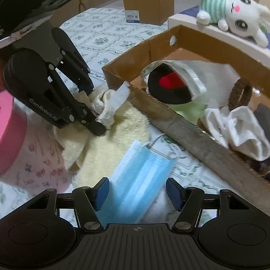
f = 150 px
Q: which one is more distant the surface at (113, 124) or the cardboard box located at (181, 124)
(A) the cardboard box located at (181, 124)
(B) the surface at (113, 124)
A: B
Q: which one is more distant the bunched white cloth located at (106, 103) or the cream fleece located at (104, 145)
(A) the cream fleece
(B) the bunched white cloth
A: A
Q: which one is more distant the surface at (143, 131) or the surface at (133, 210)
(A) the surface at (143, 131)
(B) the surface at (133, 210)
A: A
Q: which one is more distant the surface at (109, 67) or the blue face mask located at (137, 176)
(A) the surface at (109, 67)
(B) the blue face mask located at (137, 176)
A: A
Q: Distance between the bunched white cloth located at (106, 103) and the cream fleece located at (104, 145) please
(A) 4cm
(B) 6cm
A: B
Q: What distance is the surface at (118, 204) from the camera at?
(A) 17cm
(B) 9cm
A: A
